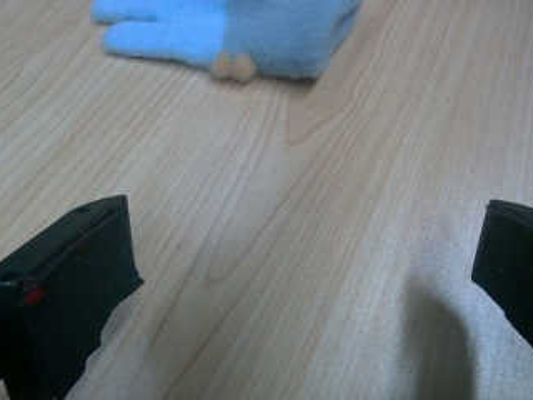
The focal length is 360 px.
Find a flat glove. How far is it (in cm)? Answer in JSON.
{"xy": [250, 34], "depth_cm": 14.8}
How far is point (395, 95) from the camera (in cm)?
14.7
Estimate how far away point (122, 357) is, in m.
0.098
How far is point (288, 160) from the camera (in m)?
0.131
